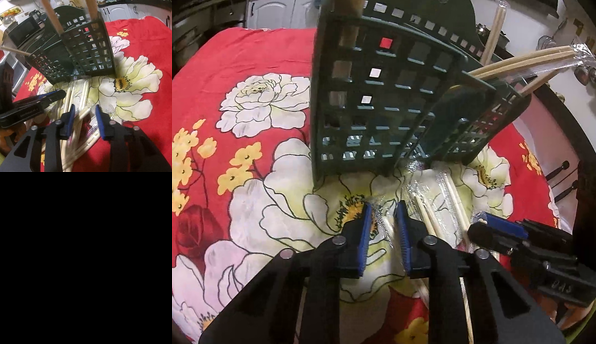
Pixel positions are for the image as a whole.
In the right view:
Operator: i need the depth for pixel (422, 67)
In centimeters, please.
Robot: Pixel (422, 67) sits about 6.3 cm away.
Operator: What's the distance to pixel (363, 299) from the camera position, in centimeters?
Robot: About 8.1 cm.
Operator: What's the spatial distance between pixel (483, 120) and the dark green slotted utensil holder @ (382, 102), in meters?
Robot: Looks like 0.092 m.
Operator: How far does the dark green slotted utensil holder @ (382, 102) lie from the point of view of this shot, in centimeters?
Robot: I'd say 7.7 cm.
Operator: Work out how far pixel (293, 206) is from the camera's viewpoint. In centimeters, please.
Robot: 9.7 cm, roughly.
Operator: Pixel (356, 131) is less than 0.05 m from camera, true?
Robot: No
